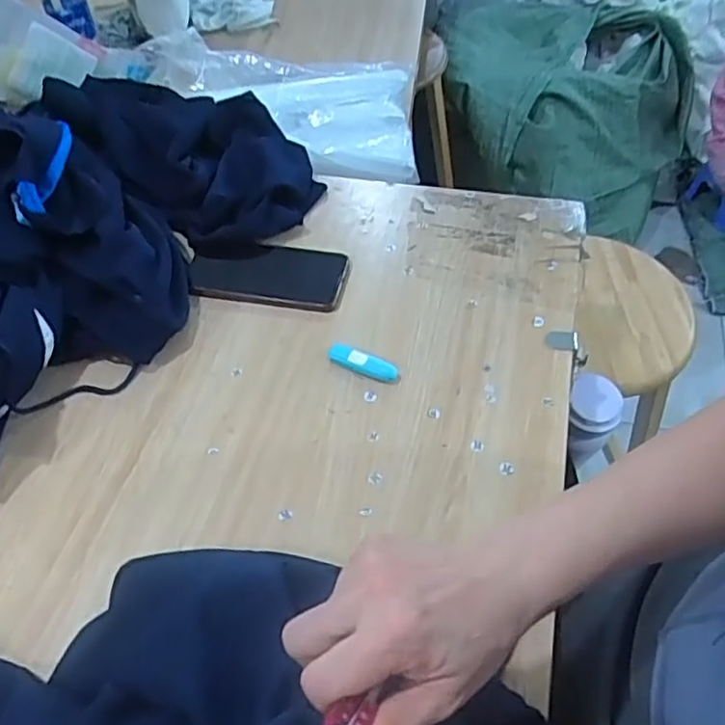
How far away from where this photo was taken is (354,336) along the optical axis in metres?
0.62

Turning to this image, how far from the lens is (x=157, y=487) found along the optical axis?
1.833 feet

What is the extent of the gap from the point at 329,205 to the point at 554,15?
1108 millimetres

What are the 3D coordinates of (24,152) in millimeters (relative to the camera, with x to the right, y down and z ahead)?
(-307, -191, 597)

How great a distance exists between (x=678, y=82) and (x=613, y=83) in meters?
0.26

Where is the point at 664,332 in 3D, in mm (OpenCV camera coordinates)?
(398, -40, 864)

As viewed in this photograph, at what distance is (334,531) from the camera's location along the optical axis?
517 mm

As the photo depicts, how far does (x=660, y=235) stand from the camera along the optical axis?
172.0cm

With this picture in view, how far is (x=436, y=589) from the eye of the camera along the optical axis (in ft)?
0.99

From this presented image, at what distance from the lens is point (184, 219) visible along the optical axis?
0.71 meters

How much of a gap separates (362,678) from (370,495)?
0.873ft

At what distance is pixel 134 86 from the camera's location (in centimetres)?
80.4

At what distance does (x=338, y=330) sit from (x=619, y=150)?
46.32 inches

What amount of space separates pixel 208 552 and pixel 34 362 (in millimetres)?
242

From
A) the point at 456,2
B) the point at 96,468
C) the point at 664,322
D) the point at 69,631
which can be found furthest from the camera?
the point at 456,2

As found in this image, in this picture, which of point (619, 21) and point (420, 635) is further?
point (619, 21)

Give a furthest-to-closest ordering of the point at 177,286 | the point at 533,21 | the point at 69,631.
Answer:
1. the point at 533,21
2. the point at 177,286
3. the point at 69,631

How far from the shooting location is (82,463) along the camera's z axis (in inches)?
22.51

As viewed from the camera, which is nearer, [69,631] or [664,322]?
[69,631]

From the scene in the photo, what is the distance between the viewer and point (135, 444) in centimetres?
58.1

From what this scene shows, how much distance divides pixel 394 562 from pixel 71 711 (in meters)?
0.24

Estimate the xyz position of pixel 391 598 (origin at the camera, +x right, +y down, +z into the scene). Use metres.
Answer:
(0.013, 0.104, 0.290)

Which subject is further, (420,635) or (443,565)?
(443,565)
